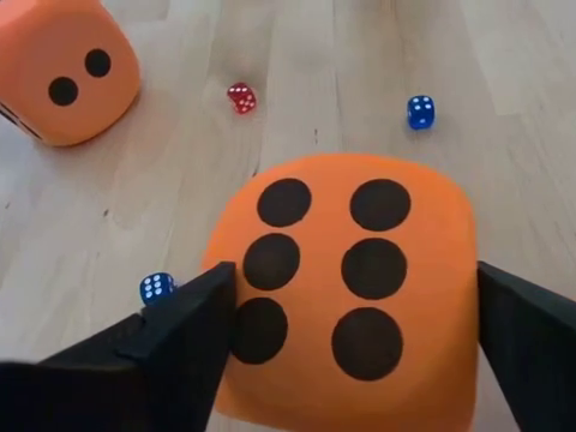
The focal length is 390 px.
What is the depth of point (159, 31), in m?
0.320
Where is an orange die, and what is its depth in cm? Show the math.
Pixel: (343, 233)
Opposite edges: (238, 293), (477, 293)
Size in pixels = 477 − 238 = 239 px
True size ≈ 6.1 cm
Distance = focal length × true size ÷ size in pixels = 390 × 6.1 ÷ 239 = 10.0 cm
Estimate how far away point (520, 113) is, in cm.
22.8
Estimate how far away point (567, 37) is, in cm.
25.6
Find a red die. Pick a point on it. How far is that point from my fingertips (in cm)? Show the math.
Where the fingertips would meet: pixel (357, 280), depth ≈ 10.9 cm
Red die: pixel (240, 91), depth ≈ 25.2 cm
Forward = object depth − fingertip depth = 25.2 − 10.9 = 14.3 cm
Right of the fingertips ≈ -6.2 cm
Down from the fingertips ≈ -9.7 cm
Straight-line distance = √(forward² + right² + down²) = √(14.3² + (-6.2)² + (-9.7)²) = 18.4 cm
